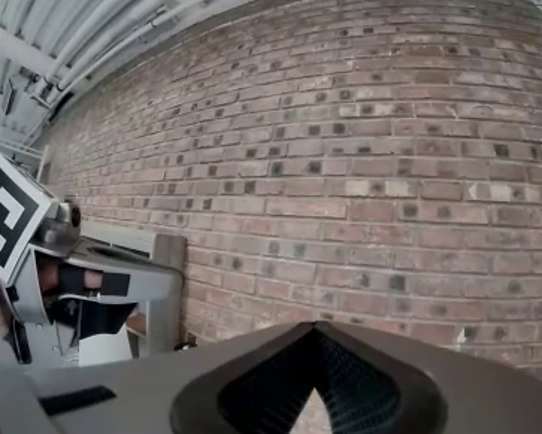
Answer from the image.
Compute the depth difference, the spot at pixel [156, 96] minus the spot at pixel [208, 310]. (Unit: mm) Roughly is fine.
372
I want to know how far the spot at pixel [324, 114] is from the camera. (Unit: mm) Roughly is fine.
614
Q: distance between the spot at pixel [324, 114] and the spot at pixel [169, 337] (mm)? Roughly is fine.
855
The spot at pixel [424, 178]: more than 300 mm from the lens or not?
yep
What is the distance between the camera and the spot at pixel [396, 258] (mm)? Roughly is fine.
471
